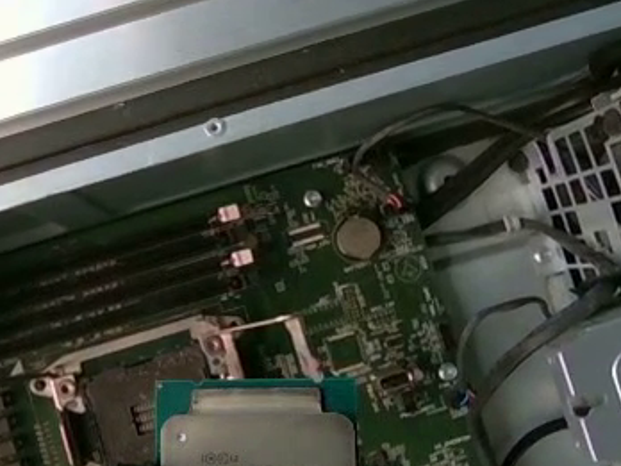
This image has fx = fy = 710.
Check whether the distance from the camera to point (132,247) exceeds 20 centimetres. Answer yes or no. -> Yes
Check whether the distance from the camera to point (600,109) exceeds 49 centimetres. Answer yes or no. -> No
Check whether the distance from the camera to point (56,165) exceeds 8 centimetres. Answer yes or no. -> Yes
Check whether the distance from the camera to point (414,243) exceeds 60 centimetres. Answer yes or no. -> No
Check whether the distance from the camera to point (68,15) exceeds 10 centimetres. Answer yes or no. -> Yes
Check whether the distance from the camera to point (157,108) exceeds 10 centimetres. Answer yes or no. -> Yes
